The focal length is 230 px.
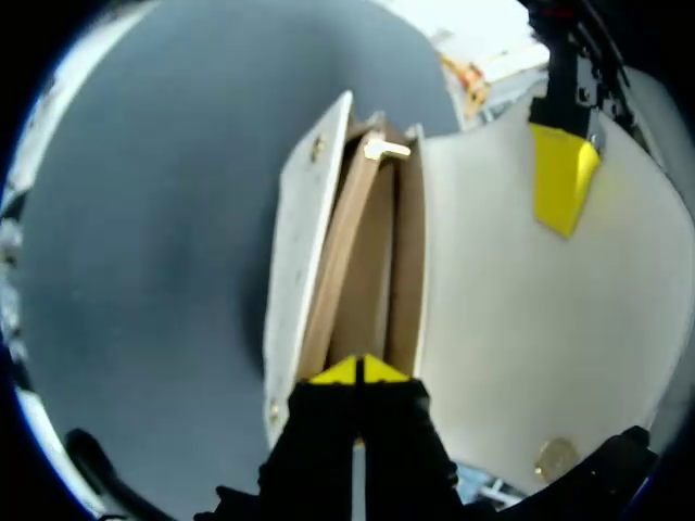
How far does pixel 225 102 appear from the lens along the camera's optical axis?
0.510 feet

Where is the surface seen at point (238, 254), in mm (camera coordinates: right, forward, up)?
(-98, 171, 12)

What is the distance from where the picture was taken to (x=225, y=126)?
159 millimetres

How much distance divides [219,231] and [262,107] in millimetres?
136

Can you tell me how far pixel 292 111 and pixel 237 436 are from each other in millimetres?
333

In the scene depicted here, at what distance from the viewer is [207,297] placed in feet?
0.508

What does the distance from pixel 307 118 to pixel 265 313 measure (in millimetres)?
204

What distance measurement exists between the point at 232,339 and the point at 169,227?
0.347 ft

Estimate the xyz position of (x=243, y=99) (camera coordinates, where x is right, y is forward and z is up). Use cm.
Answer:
(-11.6, 16.6, 17.4)

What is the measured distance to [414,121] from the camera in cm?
31.4

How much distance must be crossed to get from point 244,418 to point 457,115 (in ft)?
2.135

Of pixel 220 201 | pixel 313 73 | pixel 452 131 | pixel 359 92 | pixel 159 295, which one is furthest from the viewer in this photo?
pixel 452 131

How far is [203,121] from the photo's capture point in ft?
0.477

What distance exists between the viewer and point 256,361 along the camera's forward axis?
0.175 meters

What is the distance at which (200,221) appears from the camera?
0.500 ft

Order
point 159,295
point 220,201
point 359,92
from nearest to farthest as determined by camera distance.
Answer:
point 159,295
point 220,201
point 359,92

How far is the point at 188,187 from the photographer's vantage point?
0.144m

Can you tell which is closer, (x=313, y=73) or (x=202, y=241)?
(x=202, y=241)

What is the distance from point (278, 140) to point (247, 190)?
0.062 metres

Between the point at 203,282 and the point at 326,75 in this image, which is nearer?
the point at 203,282

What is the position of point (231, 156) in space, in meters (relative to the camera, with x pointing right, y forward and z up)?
(-0.112, 0.166, 0.100)

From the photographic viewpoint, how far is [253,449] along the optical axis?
0.159 m

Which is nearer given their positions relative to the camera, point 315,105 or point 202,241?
point 202,241
